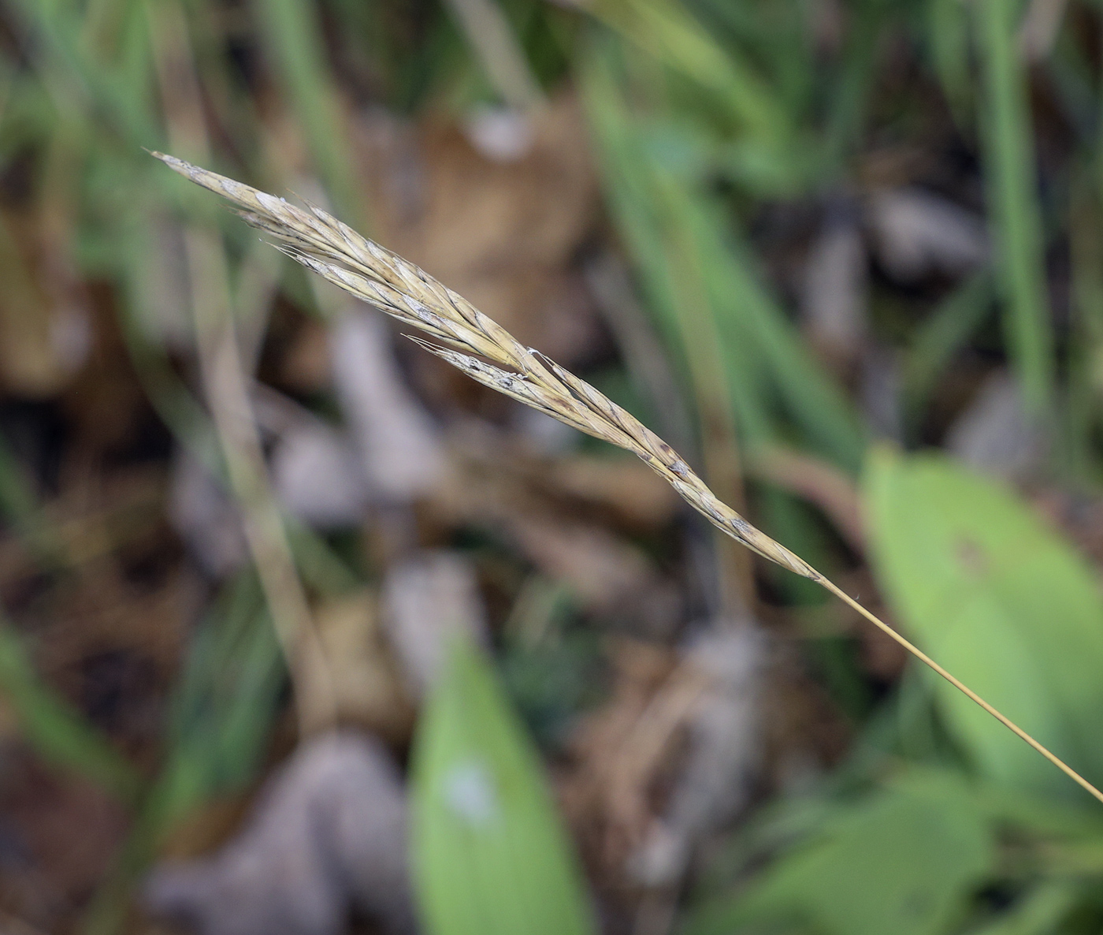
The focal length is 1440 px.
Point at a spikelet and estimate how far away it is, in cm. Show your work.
Pixel: (473, 340)
Opposite edges: (159, 152), (815, 572)
Size in pixels = √((815 - 159)² + (572 - 152)²) = 779 px
Physical size ≈ 8.8 cm
Distance from the camera = focal length × physical size / size in pixels = 1440 × 8.8 / 779 = 16.3 cm
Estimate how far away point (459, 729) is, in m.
0.24
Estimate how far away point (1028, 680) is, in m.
0.23
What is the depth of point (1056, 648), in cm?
23.3
